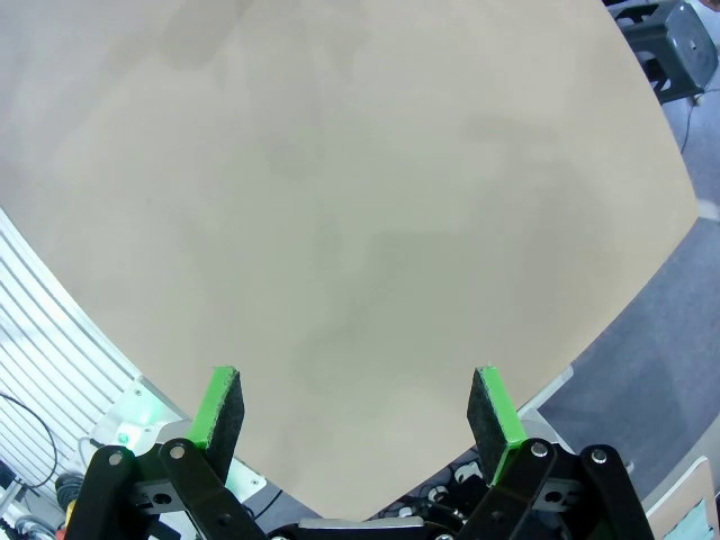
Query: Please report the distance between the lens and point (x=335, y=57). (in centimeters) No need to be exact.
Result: 30 centimeters
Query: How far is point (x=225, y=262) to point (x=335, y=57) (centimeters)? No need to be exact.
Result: 19 centimeters
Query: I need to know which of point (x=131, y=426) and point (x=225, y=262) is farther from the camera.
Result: point (x=131, y=426)
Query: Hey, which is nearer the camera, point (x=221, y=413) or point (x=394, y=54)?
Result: point (x=221, y=413)
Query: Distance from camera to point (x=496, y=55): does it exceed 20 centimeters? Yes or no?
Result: yes
